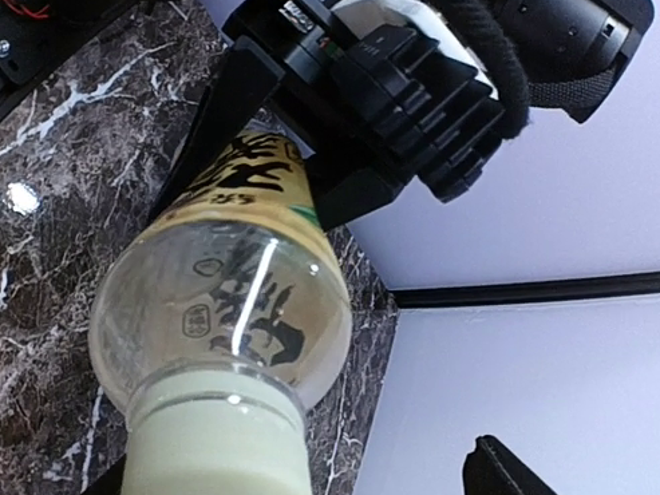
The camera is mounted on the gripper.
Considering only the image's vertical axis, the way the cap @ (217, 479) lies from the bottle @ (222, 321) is down.
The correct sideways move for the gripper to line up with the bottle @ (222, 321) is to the left.
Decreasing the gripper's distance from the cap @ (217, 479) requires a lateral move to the left.
